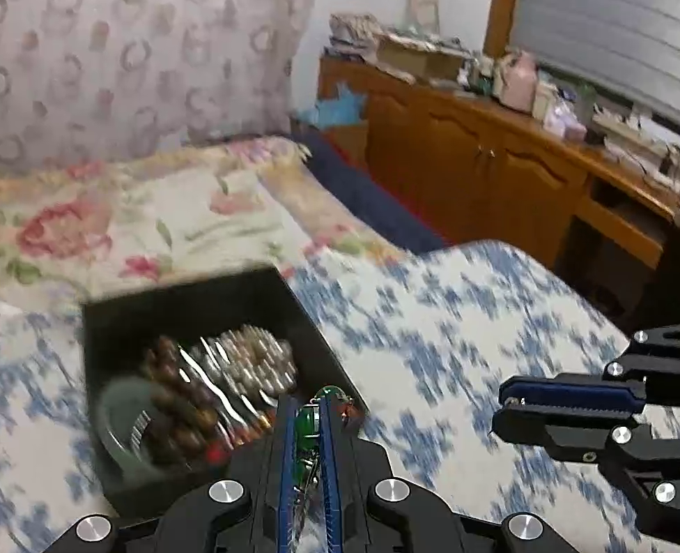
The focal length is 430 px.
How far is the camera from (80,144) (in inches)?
64.58

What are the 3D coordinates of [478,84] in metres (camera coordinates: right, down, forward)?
(0.622, -0.847, 1.693)

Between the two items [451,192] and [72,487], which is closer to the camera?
[72,487]

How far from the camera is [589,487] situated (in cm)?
22.9

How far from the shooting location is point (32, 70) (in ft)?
4.33

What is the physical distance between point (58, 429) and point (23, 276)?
0.70m

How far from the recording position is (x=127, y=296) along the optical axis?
23.4 centimetres

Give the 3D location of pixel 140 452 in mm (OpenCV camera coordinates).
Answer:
(-109, 96, 204)

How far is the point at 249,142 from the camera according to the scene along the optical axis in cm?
140.5

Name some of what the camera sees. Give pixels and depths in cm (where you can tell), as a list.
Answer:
- wooden cabinet (518, 168): 134.9 cm
- black jewelry box (267, 290): 27.9 cm
- floral bedspread (114, 224): 91.8 cm
- green-stone necklace (307, 424)

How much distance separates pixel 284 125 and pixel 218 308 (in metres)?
2.08

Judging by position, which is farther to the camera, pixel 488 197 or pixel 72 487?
pixel 488 197

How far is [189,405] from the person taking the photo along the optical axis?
216 millimetres

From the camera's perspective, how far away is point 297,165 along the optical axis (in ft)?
4.20

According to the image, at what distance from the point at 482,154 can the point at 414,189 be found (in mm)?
389

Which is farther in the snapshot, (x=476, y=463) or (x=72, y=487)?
(x=476, y=463)

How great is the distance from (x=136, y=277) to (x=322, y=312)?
1.872 feet

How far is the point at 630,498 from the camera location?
9.9cm
